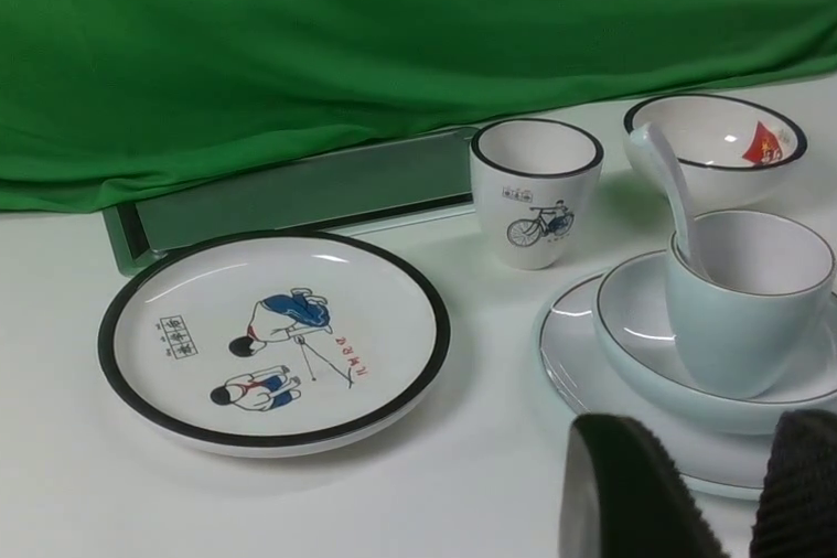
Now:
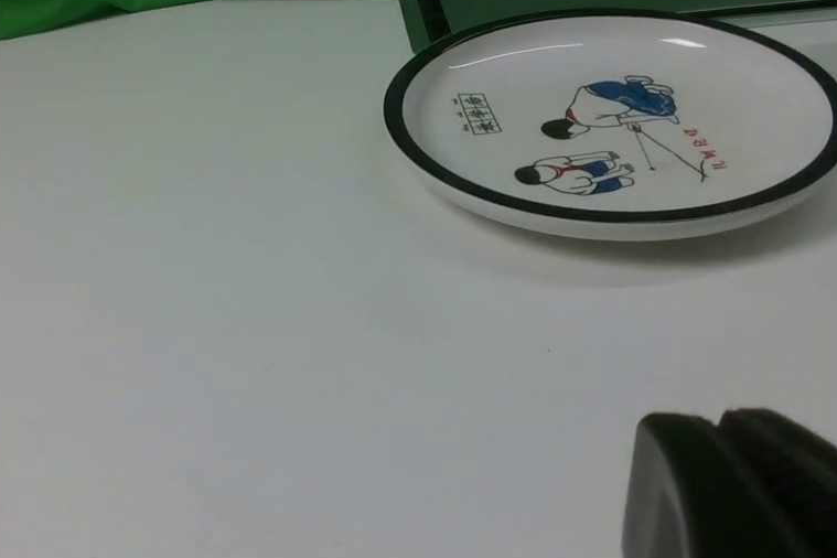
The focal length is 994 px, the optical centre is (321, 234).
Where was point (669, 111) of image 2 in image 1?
[325, 322]
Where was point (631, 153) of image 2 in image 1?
[298, 366]
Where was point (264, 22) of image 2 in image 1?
out of view
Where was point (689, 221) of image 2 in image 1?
[338, 438]
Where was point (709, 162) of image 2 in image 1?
[354, 369]
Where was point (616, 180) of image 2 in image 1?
[288, 393]
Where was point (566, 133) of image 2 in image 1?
[248, 351]
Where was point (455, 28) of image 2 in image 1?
[153, 243]
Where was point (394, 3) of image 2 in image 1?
[98, 217]
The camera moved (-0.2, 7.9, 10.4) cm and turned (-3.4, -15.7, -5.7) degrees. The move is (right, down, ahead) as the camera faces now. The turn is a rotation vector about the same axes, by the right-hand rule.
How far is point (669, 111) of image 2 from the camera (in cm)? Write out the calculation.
In image 1: (325, 322)
Lens distortion: small
Corrected for the turn = (325, 322) rotated by (3.4, 15.7, 5.7) degrees = (598, 279)
Disparity in y = 279 - 111 = 168 px
Pixels from centre = 279 - 234 = 45 px
Depth = (focal length * move down - pixels from centre * move ahead) / disparity = (994 * 7.9 - 45 * 10.4) / 168 = (7852.6 - 468) / 168 = 7384.6 / 168 = 44.0 cm
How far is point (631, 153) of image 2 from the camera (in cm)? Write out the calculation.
In image 1: (298, 366)
Lens distortion: small
Corrected for the turn = (298, 366) rotated by (3.4, 15.7, 5.7) degrees = (564, 320)
Disparity in y = 320 - 153 = 167 px
Pixels from centre = 320 - 234 = 86 px
Depth = (focal length * move down - pixels from centre * move ahead) / disparity = (994 * 7.9 - 86 * 10.4) / 167 = (7852.6 - 894.4) / 167 = 6958.2 / 167 = 41.7 cm
